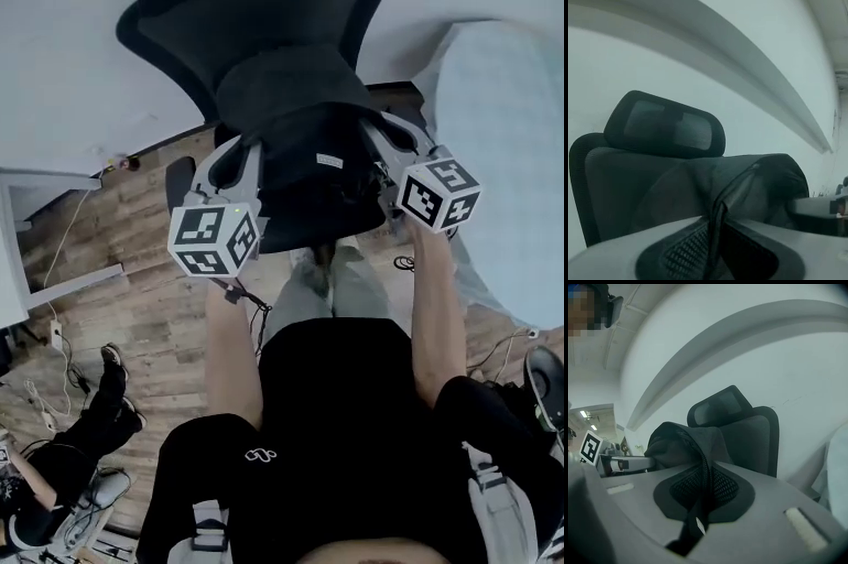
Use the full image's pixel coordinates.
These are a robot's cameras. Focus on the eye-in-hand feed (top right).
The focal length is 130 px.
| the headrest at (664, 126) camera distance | 394 millimeters |
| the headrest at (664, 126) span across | 178 millimeters |
